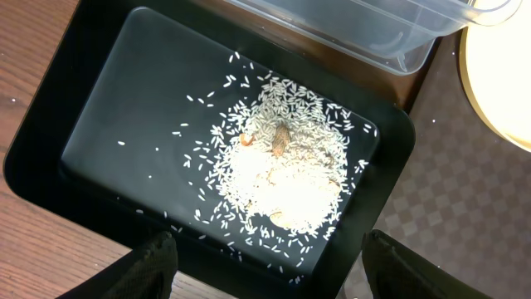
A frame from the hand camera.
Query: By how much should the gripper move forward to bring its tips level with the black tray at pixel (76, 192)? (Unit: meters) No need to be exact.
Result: Close to 0.12 m.
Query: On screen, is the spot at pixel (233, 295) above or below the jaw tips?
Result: The spot at pixel (233, 295) appears below the jaw tips in the picture.
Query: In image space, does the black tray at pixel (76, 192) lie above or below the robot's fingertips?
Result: The black tray at pixel (76, 192) appears above the robot's fingertips in the frame.
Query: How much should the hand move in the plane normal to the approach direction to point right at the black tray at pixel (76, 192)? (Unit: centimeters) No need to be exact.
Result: It's 17 cm left and 6 cm down.
